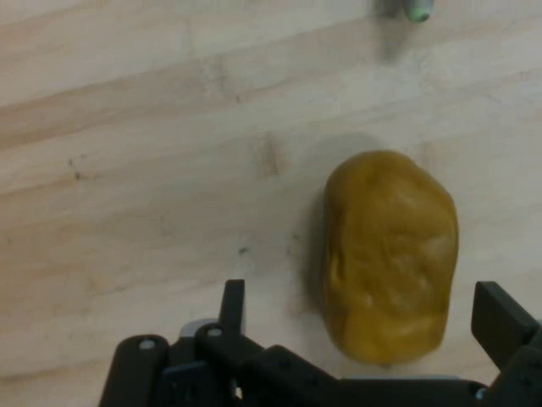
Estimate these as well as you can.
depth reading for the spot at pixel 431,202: 0.207 m
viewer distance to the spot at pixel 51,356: 0.261 m
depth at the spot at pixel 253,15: 0.266 m
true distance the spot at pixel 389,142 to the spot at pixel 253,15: 0.096 m
